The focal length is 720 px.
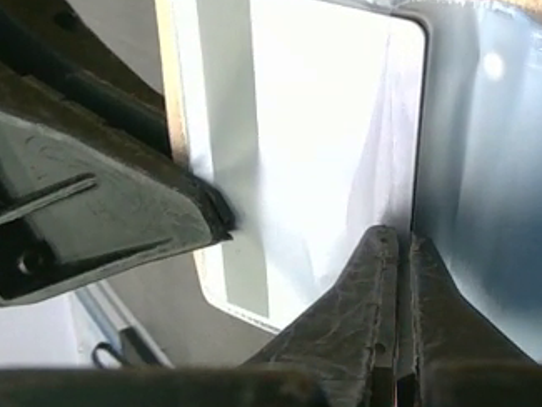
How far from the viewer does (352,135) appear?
0.14 meters

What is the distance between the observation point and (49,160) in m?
0.19

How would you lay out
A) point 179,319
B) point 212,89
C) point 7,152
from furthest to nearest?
point 179,319
point 7,152
point 212,89

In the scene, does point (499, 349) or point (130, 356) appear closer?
point (499, 349)

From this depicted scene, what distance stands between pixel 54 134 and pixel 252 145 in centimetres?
5.3

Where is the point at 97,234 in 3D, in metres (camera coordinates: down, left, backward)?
(0.008, 0.043, -0.198)

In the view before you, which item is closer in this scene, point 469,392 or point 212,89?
point 469,392

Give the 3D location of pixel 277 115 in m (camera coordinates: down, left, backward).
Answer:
(-0.018, -0.002, -0.149)

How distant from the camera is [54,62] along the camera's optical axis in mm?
203

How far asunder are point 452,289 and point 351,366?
31 millimetres

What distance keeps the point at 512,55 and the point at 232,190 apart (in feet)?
0.25

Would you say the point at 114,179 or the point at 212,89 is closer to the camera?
the point at 212,89

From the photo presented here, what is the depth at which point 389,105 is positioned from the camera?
12.9 centimetres

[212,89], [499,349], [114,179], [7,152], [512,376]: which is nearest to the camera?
[512,376]

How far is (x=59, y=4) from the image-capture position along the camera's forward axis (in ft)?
0.71

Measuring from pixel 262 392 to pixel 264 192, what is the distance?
0.420ft

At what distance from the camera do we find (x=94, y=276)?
7.87 inches

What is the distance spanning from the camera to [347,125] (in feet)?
0.45

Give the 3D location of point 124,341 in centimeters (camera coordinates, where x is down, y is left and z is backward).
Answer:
(11.2, 11.5, -63.1)

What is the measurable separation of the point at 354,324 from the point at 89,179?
4.35 inches

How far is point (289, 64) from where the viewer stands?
0.462ft

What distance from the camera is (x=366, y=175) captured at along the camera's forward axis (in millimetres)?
140
